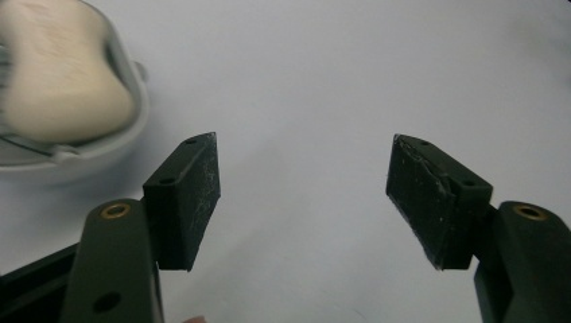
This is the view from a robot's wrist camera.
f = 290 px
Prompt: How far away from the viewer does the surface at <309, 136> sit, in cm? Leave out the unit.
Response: 21.5

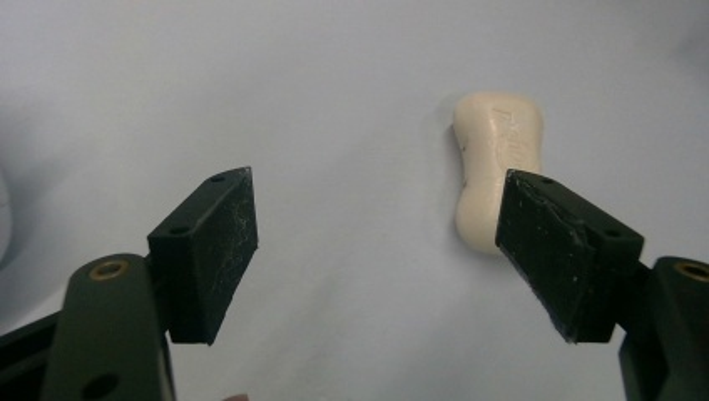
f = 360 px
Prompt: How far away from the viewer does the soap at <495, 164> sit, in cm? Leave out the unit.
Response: 18.3

